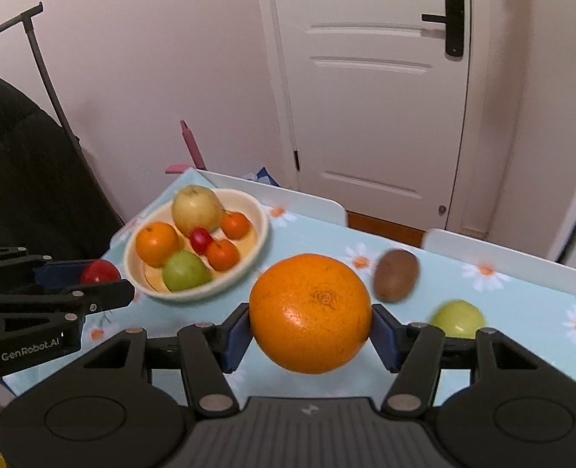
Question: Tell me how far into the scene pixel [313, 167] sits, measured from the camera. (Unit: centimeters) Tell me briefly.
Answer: In camera coordinates, pixel [313, 167] has a depth of 154.8 centimeters.

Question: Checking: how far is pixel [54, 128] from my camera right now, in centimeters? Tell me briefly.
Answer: Pixel [54, 128] sits 56.8 centimeters from the camera.

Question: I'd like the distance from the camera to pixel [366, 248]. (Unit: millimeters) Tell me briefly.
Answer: Relative to the camera, pixel [366, 248] sits at a depth of 387 millimeters.

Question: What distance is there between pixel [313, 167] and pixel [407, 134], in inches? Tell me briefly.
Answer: A straight line from pixel [313, 167] to pixel [407, 134] would be 20.6 inches long.

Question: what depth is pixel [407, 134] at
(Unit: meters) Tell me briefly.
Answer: From where the picture was taken, pixel [407, 134] is about 1.159 meters away.

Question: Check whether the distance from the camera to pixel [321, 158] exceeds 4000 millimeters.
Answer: nope

